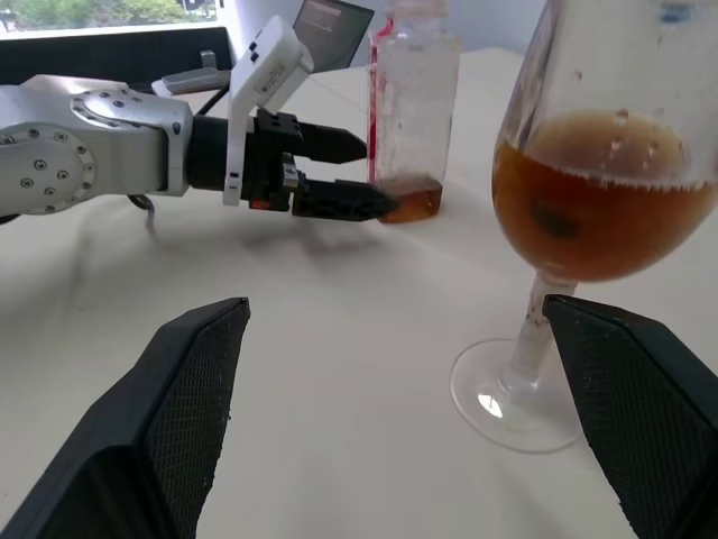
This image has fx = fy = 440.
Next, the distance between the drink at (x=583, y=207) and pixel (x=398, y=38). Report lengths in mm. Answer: roughly 210 millimeters
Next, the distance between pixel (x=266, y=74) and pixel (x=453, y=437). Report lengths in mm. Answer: roughly 225 millimeters
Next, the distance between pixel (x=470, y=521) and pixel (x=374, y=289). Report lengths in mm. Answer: roughly 150 millimeters
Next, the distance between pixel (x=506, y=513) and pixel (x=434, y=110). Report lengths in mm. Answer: roughly 258 millimeters
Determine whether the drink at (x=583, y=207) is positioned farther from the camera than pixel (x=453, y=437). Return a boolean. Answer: false
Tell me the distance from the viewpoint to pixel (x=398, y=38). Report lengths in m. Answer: roughly 0.29 meters
